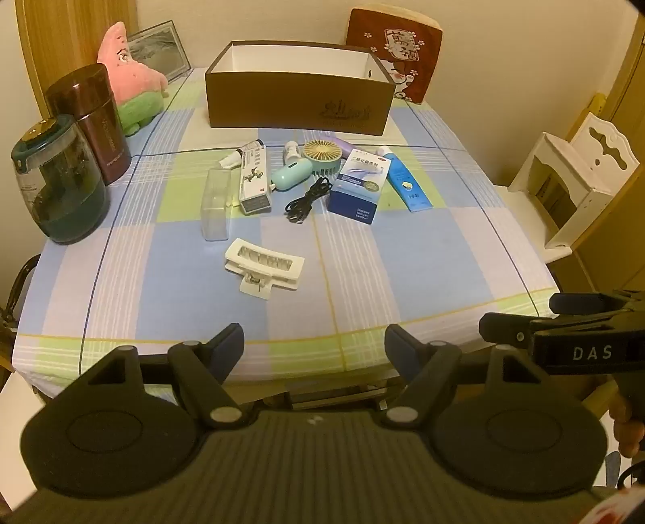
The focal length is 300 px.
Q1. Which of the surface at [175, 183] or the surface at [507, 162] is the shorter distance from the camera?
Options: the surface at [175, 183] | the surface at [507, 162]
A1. the surface at [175, 183]

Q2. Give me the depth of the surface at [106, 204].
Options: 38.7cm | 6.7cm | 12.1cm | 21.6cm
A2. 38.7cm

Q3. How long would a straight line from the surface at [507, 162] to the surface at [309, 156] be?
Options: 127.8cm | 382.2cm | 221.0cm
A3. 127.8cm

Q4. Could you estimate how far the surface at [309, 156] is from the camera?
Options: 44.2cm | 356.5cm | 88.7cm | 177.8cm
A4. 44.2cm

